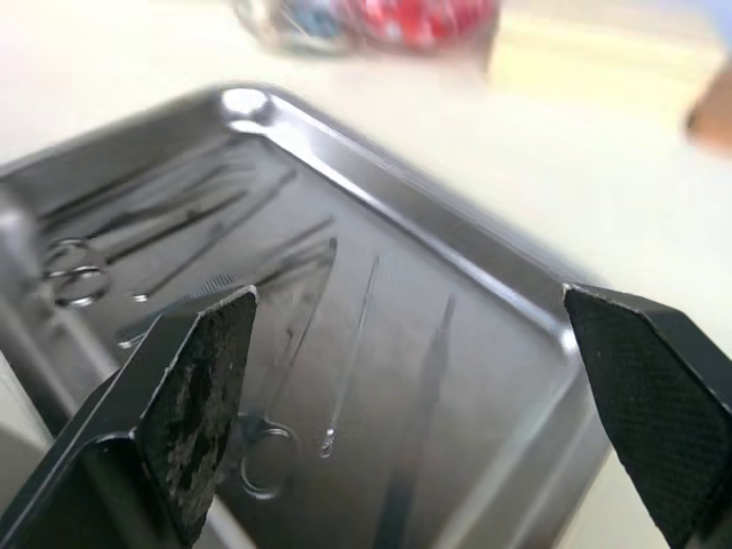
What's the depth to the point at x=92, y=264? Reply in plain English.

I'd say 0.236 metres.

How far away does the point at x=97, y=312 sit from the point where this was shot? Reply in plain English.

Looks like 0.217 metres.

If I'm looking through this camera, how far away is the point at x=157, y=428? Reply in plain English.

I'd say 0.058 metres.

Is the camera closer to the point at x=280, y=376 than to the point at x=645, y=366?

no

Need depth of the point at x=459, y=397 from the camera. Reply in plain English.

Estimated at 0.205 metres.

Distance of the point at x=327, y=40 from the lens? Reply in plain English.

0.407 metres or so.

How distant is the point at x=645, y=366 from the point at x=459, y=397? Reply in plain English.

Somewhere around 0.140 metres.

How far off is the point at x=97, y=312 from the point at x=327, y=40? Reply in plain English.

Straight line: 0.314 metres.

